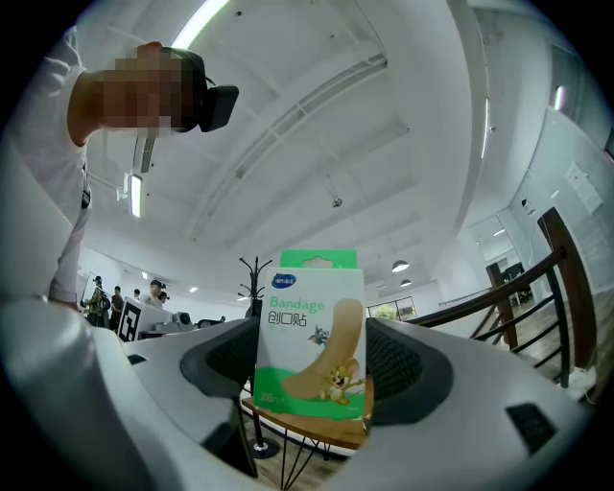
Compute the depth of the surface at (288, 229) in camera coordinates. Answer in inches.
193.2
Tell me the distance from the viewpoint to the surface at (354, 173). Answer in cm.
326.9
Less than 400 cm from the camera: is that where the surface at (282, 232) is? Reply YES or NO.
NO
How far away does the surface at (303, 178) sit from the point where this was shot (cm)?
333.2
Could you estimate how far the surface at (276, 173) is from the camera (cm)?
311.9
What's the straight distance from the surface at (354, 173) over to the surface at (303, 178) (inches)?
49.7
